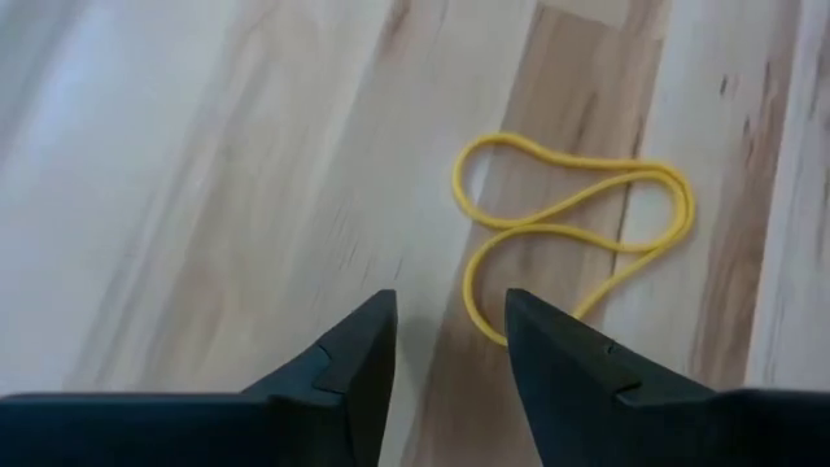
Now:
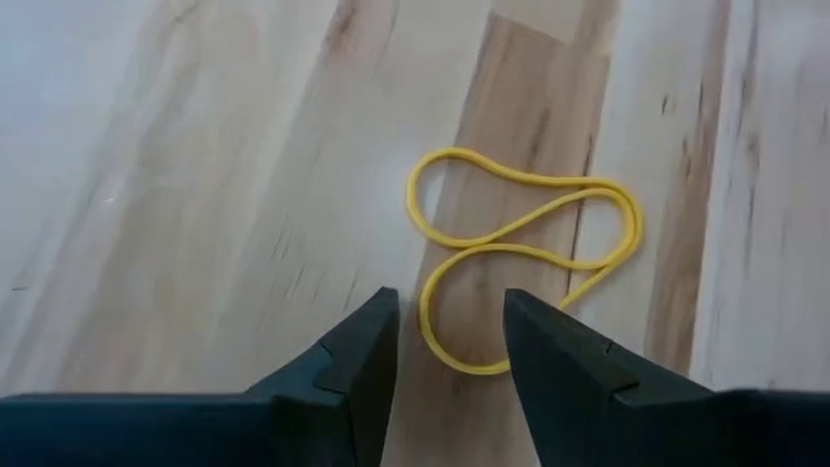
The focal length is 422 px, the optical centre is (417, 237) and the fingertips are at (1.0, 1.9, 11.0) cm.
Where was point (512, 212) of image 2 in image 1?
[557, 194]
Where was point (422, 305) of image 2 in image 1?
[466, 283]
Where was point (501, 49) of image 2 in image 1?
[548, 38]
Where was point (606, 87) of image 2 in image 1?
[657, 70]
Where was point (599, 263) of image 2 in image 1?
[648, 246]
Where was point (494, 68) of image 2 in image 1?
[541, 55]
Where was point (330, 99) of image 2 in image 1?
[383, 92]
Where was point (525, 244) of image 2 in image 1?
[570, 225]
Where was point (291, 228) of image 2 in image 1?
[346, 210]
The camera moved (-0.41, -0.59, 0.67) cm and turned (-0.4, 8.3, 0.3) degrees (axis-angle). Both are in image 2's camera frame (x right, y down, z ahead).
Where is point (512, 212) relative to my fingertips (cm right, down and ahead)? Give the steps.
In image 1: (557, 194)
Lens distortion: small
With the camera's turn undone = (557, 194) rotated by (0.4, -8.3, -0.3) degrees = (492, 192)
Parallax in x = 492 − 512 = -20 px
Pixels from centre = 492 − 417 = 75 px
Depth = (focal length × move right − pixels from centre × move ahead) ÷ parallax = (422 × (-0.41) − 75 × 0.67) ÷ (-20) = (-173.02 − 50.25) ÷ (-20) = -223.27 ÷ (-20) = 11.2 cm
Right of the camera = (x − centre x) × depth ÷ focal length = (512 − 417) × 11.2 ÷ 422 = 2.5 cm
Down from the camera = (y − centre y) × depth ÷ focal length = (212 − 237) × 11.2 ÷ 422 = -0.7 cm
From the fingertips = (right, down, depth) − fingertips = (2.5, -0.7, 11.2) − (1.0, 1.9, 11.0) = (1.5, -2.6, 0.2) cm
Between the fingers? no
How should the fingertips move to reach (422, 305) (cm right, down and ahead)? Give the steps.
In image 1: (466, 283)
Lens distortion: small
With the camera's turn undone = (466, 283) rotated by (0.4, -8.3, -0.3) degrees = (405, 280)
Parallax in y = 280 − 305 = -25 px
Pixels from centre = 280 − 237 = 43 px
Depth = (focal length × move down − pixels from centre × move ahead) ÷ parallax = (422 × (-0.59) − 43 × 0.67) ÷ (-25) = (-248.98 − 28.81) ÷ (-25) = -277.79 ÷ (-25) = 11.1 cm
Right of the camera = (x − centre x) × depth ÷ focal length = (422 − 417) × 11.1 ÷ 422 = 0.1 cm
Down from the camera = (y − centre y) × depth ÷ focal length = (305 − 237) × 11.1 ÷ 422 = 1.8 cm
From the fingertips = (right, down, depth) − fingertips = (0.1, 1.8, 11.1) − (1.0, 1.9, 11.0) = (-0.9, -0.1, 0.1) cm
Between the fingers? yes
